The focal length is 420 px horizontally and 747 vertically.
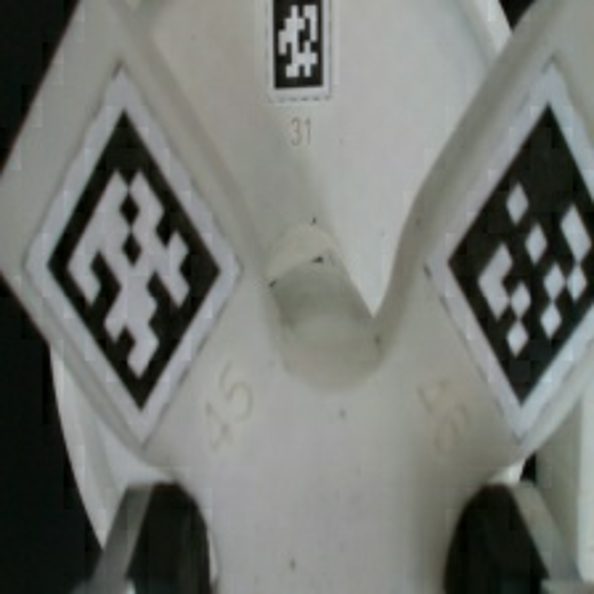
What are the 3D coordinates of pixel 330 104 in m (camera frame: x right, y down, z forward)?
(0.012, -0.044, 0.176)

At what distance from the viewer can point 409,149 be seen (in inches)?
7.06

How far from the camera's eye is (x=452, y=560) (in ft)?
0.252

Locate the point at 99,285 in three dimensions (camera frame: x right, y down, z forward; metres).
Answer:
(-0.031, -0.001, 0.064)

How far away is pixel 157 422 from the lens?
6.9 centimetres

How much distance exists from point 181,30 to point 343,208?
0.077 meters

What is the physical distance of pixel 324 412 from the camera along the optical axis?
71 mm

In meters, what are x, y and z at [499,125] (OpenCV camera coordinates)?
(0.029, -0.014, 0.061)

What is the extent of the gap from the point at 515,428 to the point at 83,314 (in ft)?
0.231

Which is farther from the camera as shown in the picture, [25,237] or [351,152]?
[351,152]

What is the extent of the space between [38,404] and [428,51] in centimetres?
18.9

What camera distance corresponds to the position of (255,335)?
0.068 m

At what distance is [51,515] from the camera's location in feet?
0.634

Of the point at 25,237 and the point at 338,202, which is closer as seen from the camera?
the point at 25,237

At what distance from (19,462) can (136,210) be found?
170 mm

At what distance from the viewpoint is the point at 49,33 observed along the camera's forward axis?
16.7 cm

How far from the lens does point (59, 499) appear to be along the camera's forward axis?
0.192 m

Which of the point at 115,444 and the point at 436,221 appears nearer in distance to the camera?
the point at 436,221

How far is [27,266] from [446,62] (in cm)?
16.0

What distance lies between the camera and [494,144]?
0.062 meters
